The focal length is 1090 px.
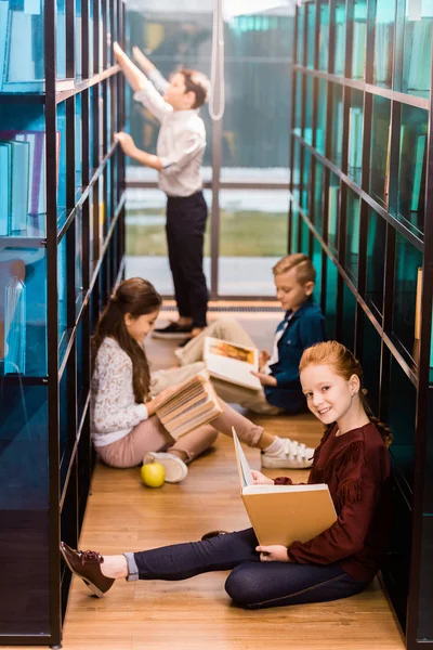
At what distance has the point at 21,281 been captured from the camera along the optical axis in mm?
2668

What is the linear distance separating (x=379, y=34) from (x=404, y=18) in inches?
20.6

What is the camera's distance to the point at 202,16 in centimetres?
682

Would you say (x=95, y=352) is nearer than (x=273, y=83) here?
Yes

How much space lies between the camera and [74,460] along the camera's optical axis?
127 inches

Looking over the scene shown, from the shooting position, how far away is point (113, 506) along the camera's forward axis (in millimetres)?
3775

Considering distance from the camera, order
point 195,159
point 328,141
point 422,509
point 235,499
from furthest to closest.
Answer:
point 195,159
point 328,141
point 235,499
point 422,509

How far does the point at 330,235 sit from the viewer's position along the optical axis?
471cm

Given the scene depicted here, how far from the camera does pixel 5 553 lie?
2.76 metres

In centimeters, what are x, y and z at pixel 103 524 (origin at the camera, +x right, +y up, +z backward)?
(-37, -66, -361)

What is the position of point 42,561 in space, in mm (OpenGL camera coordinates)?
(-440, -599, -2770)

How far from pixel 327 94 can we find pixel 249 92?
7.36 ft

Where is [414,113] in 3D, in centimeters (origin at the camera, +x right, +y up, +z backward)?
(53, 57, -293)

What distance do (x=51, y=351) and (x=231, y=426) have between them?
60.7 inches

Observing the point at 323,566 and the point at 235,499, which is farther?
the point at 235,499

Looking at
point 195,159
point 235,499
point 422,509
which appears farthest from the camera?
point 195,159

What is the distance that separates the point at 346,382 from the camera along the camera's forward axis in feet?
9.92

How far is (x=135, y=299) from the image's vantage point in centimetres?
394

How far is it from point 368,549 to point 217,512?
0.82m

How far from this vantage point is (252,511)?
2912 mm

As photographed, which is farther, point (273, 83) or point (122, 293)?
point (273, 83)

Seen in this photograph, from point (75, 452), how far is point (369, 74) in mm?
1555

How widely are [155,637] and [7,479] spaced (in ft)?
1.89
